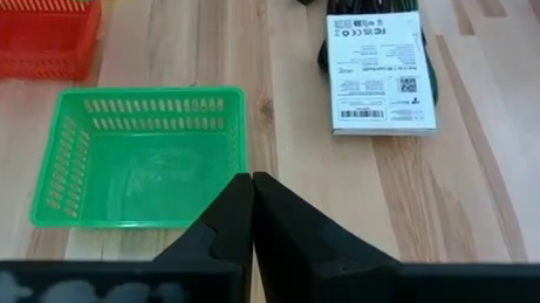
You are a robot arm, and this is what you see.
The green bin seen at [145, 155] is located 24.5 centimeters from the end effector's fingertips.
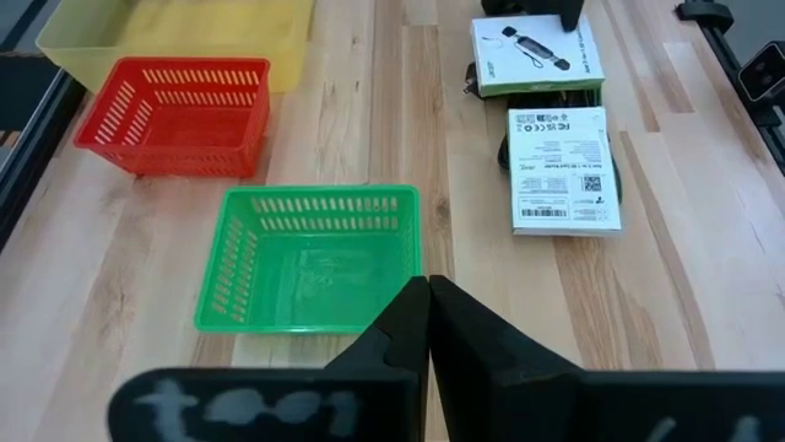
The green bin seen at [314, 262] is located 24.4 centimeters from the end effector's fingertips.
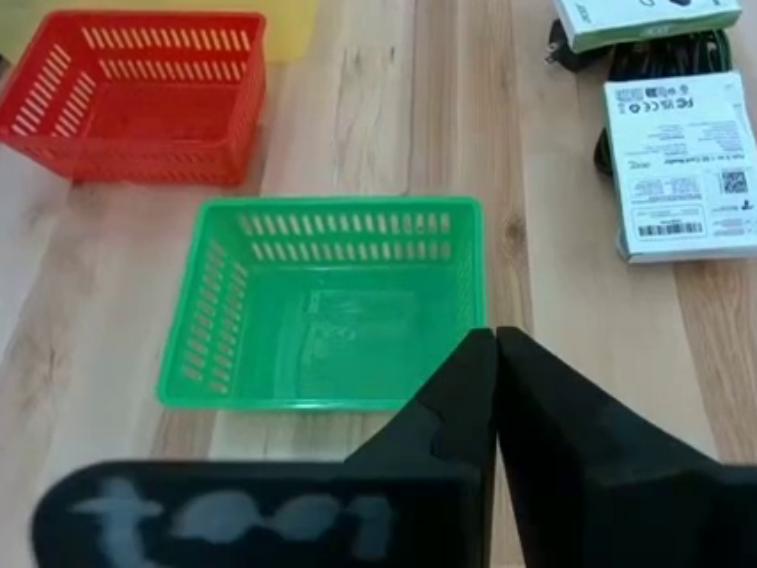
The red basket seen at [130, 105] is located 40.8 centimeters from the end effector's fingertips.
